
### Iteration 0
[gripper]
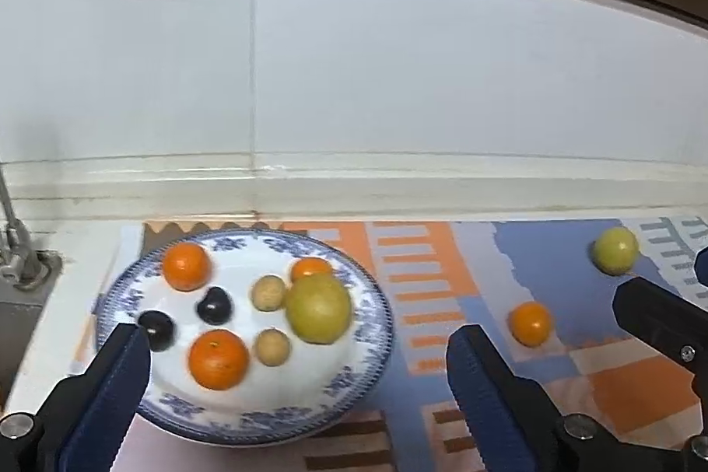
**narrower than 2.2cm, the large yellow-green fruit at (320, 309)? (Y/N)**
N.


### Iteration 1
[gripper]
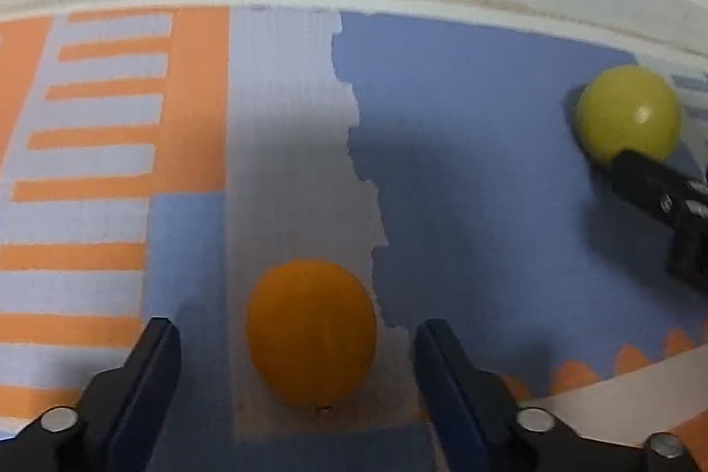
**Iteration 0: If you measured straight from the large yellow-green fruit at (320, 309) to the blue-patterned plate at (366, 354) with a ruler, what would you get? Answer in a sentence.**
They're about 4.6cm apart.

